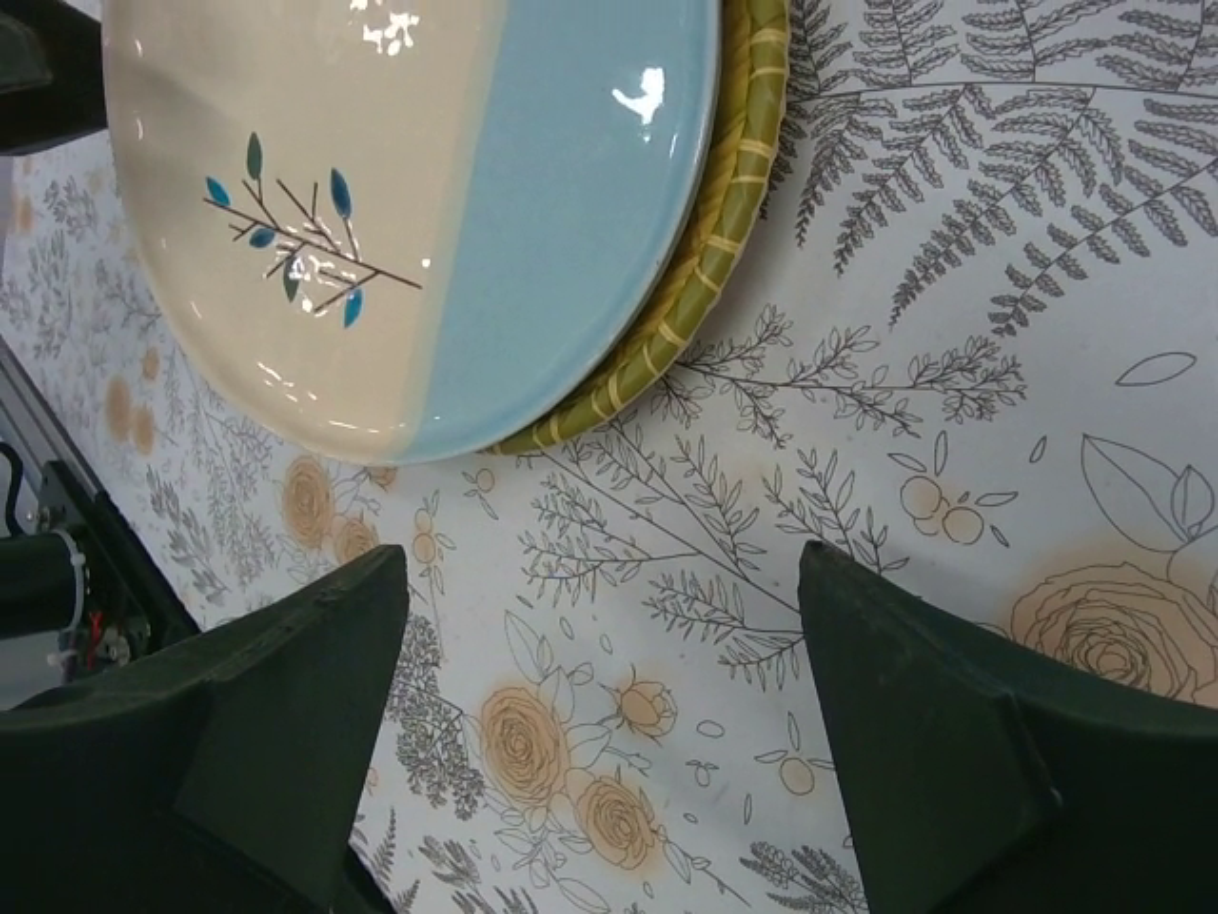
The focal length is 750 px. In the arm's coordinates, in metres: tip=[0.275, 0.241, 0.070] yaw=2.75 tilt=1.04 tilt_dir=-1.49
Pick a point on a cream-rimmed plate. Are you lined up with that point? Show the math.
Cream-rimmed plate: pixel (408, 208)
Where the gripper would land if it went straight down: (740, 539)
Offset right in the picture ≈ -0.077 m
Offset up in the picture ≈ 0.090 m
Picture right, in the arm's axes = (cos(yaw), sin(yaw)) = (cos(2.75), sin(2.75)) = (-0.924, 0.382)
Picture up, in the arm's axes = (-sin(yaw), cos(yaw)) = (-0.382, -0.924)
Move = offset right * picture right + offset up * picture up = -0.077 * (-0.924, 0.382) + 0.090 * (-0.382, -0.924) = (0.037, -0.113) m
New position = tip + move = (0.275, 0.241) + (0.037, -0.113) = (0.312, 0.128) m
Distance to move = sqrt(0.037^2 + (-0.113)^2) = 0.119 m
Lined up (within 0.02 m)? 0.119 >= 0.02, so no
